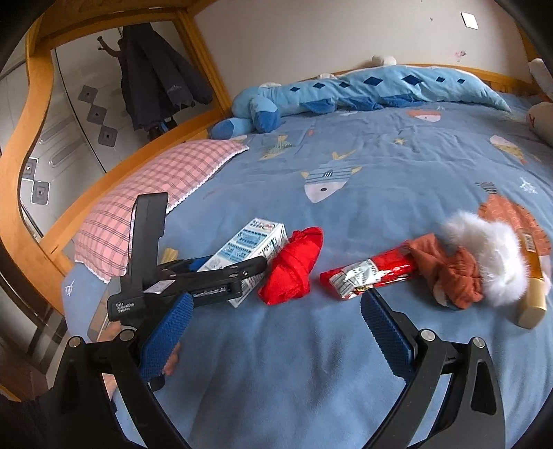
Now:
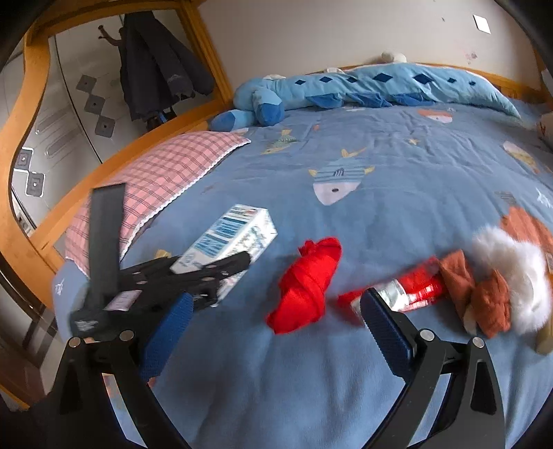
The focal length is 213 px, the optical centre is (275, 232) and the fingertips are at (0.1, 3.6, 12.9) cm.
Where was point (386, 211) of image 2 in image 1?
[368, 205]
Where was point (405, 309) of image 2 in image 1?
[377, 284]
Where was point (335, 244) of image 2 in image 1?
[317, 232]
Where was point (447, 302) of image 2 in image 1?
[417, 277]
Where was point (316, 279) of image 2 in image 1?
[301, 261]
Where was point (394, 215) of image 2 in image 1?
[375, 208]
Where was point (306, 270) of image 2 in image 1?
[292, 253]
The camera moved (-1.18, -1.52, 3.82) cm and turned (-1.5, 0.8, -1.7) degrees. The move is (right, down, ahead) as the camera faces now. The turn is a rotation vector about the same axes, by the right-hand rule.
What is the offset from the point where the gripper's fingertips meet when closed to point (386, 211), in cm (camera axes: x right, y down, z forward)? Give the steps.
In image 1: (368, 205)
Lens distortion: too large to triangulate
Depth ≈ 24.5 cm
Right of the camera ≈ 14.2 cm
Down from the camera ≈ -2.6 cm
Offset = (right, down, depth) - fingertips = (14.2, -2.6, 24.5) - (0.1, 3.6, 12.9) = (14.1, -6.2, 11.6) cm
Between the fingers? no
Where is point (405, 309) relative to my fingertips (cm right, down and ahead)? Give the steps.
In image 1: (377, 284)
Lens distortion: too large to triangulate
Depth ≈ 13.5 cm
Right of the camera ≈ 10.1 cm
Down from the camera ≈ 6.0 cm
Offset = (right, down, depth) - fingertips = (10.1, 6.0, 13.5) - (0.1, 3.6, 12.9) = (10.0, 2.4, 0.6) cm
Between the fingers? no
